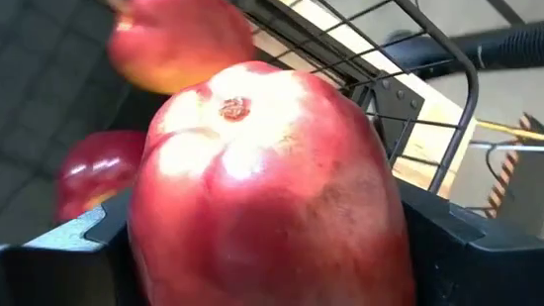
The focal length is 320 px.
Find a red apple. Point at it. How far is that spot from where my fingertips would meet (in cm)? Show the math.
Where the fingertips would meet: pixel (274, 182), depth ≈ 10.9 cm
Red apple: pixel (268, 223), depth ≈ 5.5 cm
Ahead = object depth - fingertip depth = 5.5 - 10.9 = -5.4 cm
Right of the fingertips ≈ -0.6 cm
Down from the fingertips ≈ -0.2 cm
Distance = sqrt(ahead^2 + right^2 + down^2) = sqrt((-5.4)^2 + (-0.6)^2 + (-0.2)^2) = 5.4 cm
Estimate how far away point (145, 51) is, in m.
0.168
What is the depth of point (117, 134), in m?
0.199
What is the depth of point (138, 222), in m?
0.063
